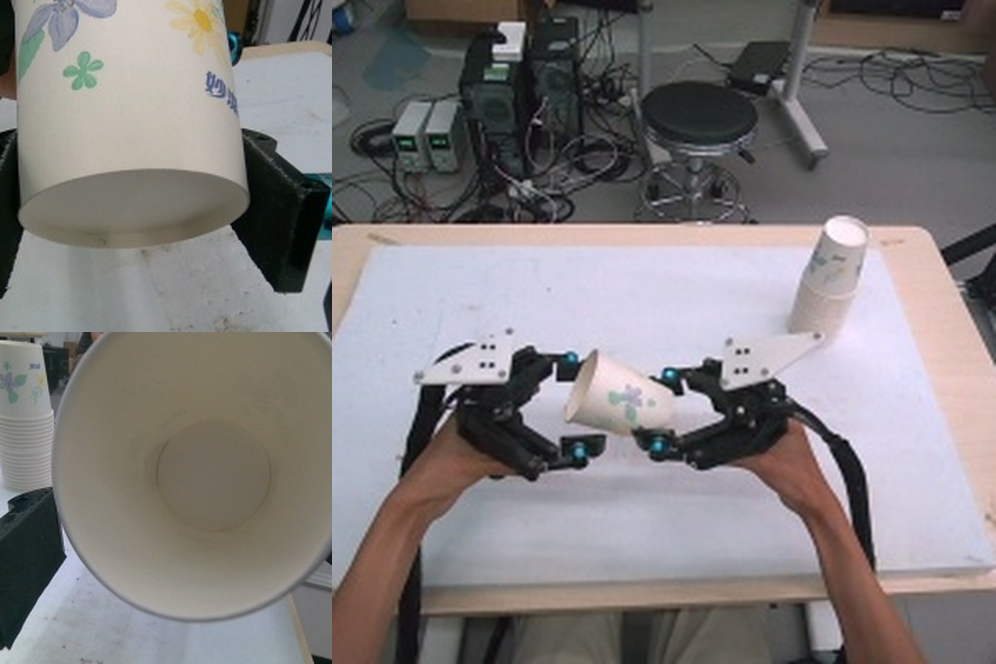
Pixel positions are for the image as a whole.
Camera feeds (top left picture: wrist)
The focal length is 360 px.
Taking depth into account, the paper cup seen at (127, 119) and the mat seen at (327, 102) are 454 mm apart.
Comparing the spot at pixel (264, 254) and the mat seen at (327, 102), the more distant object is the mat seen at (327, 102).
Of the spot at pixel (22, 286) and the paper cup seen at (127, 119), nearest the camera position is the paper cup seen at (127, 119).
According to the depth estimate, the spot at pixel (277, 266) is 88 mm from the camera.
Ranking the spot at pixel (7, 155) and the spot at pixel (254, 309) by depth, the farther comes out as the spot at pixel (254, 309).
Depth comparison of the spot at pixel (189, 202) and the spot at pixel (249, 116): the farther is the spot at pixel (249, 116).
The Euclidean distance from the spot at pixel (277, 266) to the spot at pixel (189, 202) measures 24 mm.
